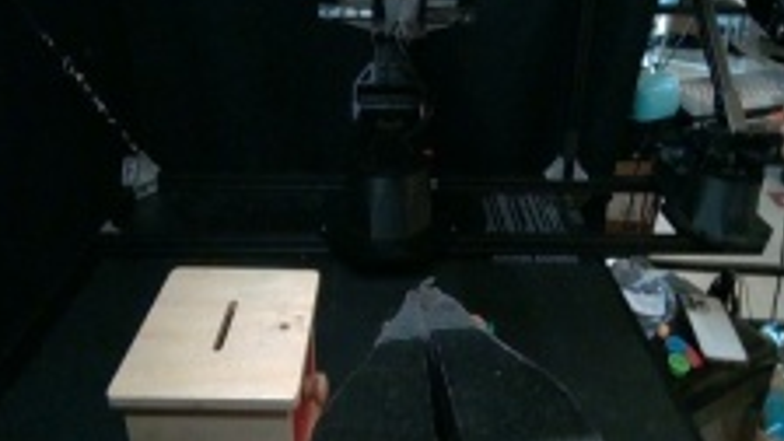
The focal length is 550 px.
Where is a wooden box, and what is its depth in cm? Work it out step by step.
Pixel: (208, 386)
Opposite edges: (110, 392), (298, 399)
Size in the image = √((298 - 110)² + (399 - 392)²) = 188 px
Actual size ≈ 14.2 cm
Depth = focal length × actual size / size in the image = 550 × 14.2 / 188 = 41.5 cm
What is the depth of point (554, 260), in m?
0.77
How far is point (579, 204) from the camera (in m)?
0.91
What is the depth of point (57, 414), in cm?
53.9
